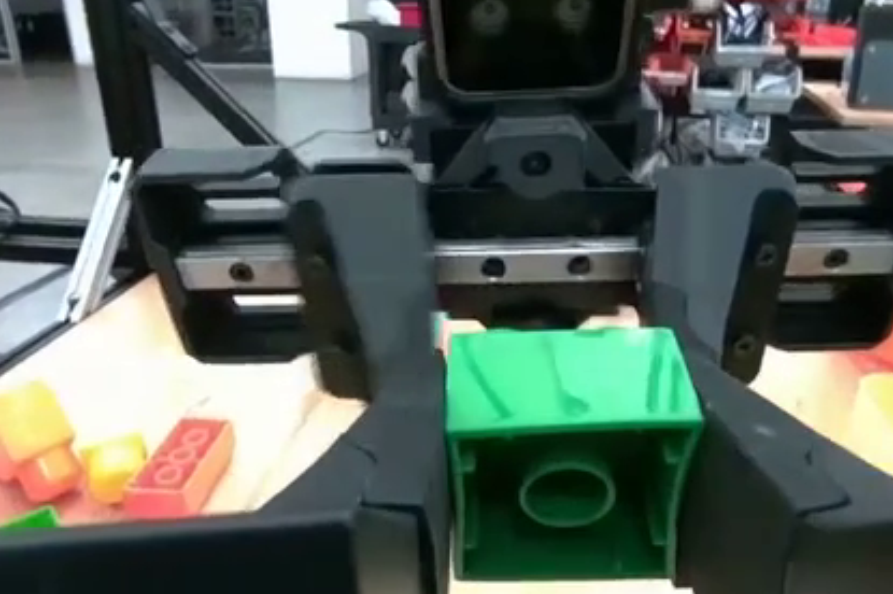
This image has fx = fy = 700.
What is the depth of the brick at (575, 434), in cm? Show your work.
Real size ≈ 3.4 cm
Opposite edges: (575, 332), (575, 580)
Size in pixels = 580 − 332 = 248 px
Depth = focal length × real size / size in pixels = 700 × 3.4 / 248 = 9.6 cm
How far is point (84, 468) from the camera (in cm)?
36.5
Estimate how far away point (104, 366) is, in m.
0.494
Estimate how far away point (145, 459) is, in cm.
37.6
